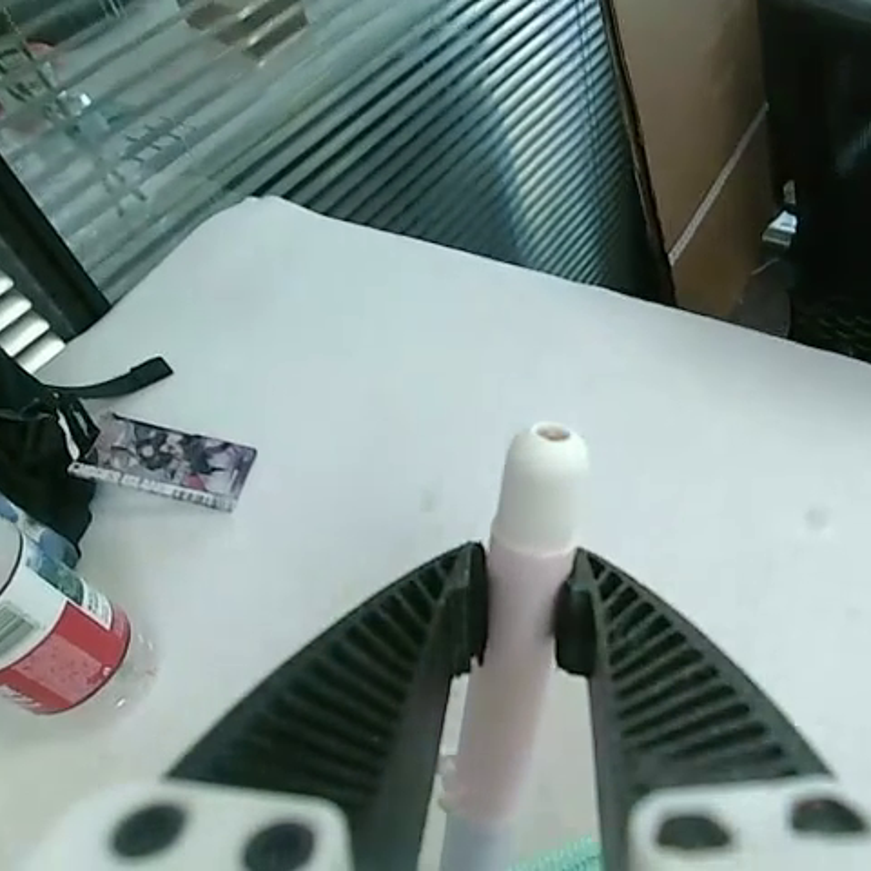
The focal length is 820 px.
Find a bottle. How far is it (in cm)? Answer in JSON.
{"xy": [26, 626], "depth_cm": 35.7}
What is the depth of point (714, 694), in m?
0.10
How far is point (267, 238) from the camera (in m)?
0.66
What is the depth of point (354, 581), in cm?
45.2
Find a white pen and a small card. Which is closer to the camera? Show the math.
White pen: at (538, 510), depth ≈ 13.1 cm
Small card: at (173, 459), depth ≈ 50.0 cm
Compare the depths: 13.1 < 50.0
Closer to the camera: white pen
